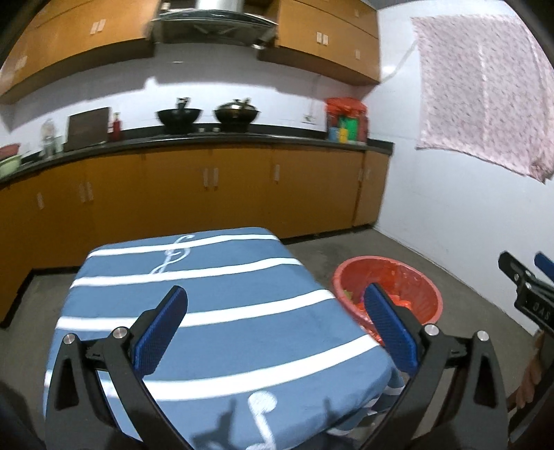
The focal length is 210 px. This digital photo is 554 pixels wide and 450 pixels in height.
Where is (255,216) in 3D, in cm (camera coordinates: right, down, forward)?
(-13.8, -5.3, 136.4)

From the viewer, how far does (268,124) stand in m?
1.70

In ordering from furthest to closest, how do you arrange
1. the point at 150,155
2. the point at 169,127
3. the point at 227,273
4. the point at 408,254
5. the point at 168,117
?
1. the point at 408,254
2. the point at 169,127
3. the point at 168,117
4. the point at 150,155
5. the point at 227,273

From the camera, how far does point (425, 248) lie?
147.4 cm

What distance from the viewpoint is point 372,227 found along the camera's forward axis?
1.99m

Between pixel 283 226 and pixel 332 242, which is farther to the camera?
pixel 332 242

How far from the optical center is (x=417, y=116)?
134.4 cm

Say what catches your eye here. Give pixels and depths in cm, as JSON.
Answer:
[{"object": "blue striped tablecloth", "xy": [221, 294], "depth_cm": 38.1}]

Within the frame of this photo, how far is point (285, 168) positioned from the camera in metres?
1.32

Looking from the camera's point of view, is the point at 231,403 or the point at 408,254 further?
the point at 408,254

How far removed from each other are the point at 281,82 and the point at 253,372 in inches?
78.20

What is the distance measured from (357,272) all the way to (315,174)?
101.3 cm

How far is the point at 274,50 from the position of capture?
3.944 feet

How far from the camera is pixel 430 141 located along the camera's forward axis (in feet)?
4.26

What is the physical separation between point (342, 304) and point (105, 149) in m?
1.24

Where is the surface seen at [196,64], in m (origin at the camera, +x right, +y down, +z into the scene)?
(-0.628, -1.267, 1.241)

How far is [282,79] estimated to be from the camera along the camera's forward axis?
5.163 feet

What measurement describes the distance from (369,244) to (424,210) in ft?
1.85
